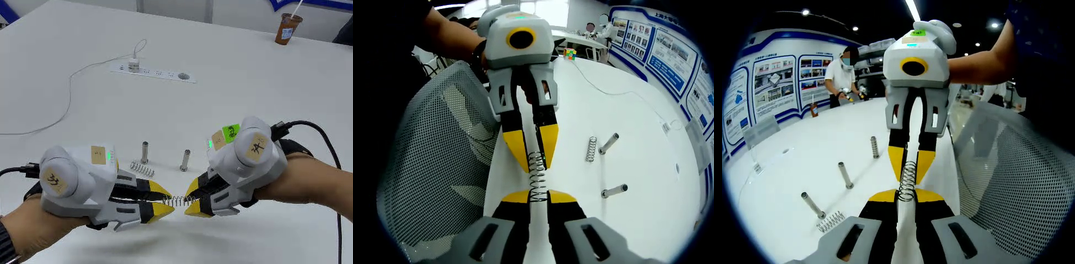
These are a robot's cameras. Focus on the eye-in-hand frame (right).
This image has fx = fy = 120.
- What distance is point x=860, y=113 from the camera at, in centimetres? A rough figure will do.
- I'd say 76 centimetres.
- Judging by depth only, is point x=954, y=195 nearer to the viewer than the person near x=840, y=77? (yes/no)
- Yes
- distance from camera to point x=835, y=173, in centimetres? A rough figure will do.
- Roughly 23 centimetres from the viewpoint.
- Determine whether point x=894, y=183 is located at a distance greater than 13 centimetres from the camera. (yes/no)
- Yes
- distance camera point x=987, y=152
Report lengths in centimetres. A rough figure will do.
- I'd estimate 20 centimetres.
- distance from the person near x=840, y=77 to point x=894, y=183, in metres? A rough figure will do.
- They're about 1.45 metres apart.
